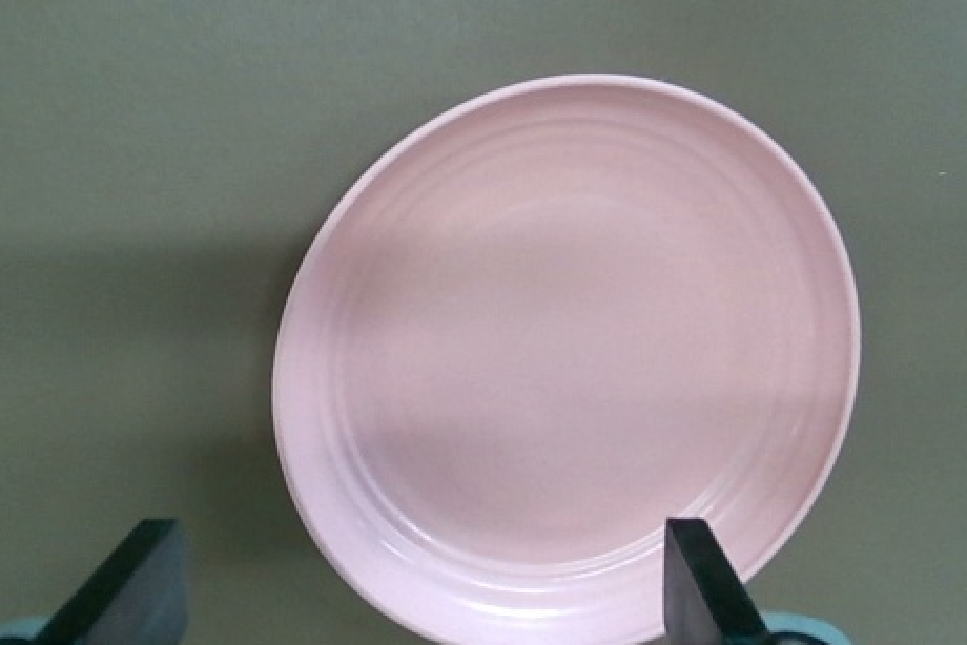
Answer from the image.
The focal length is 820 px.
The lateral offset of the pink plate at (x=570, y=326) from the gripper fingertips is 0.042 meters to the right.
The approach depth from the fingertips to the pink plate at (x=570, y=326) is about 0.121 meters.
